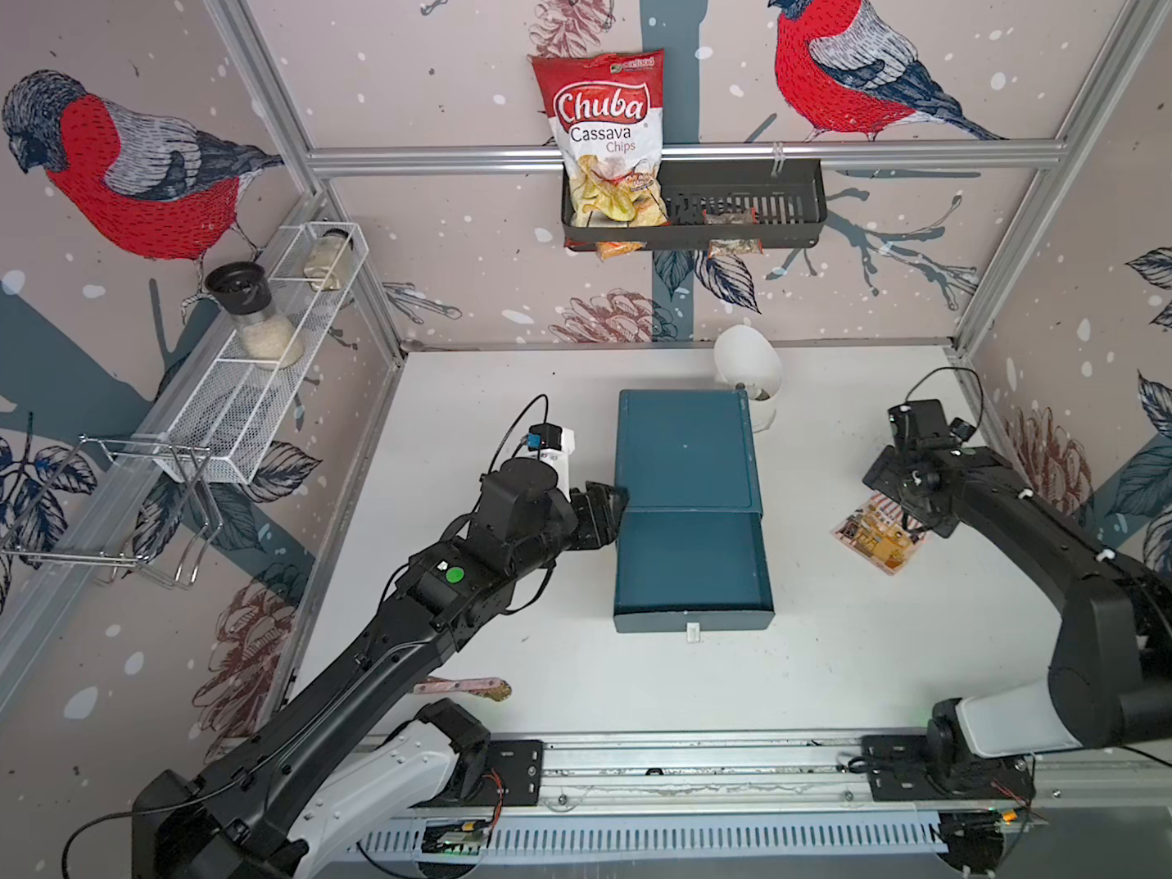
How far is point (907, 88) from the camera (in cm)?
90.5
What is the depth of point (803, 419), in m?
1.091
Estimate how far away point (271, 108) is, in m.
0.860
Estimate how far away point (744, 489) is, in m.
0.759
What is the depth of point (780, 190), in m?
0.956
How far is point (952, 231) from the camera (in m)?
1.107
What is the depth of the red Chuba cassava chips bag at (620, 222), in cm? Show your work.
Physical size: about 14.2 cm
Endpoints: (573, 221), (668, 222)
Size in the image = sqrt((668 - 573)^2 + (222 - 221)^2) = 95 px
Focal length: about 600 px
Distance from the camera = focal length * physical size / size in the image = 600 * 14.2 / 95 = 89.7 cm
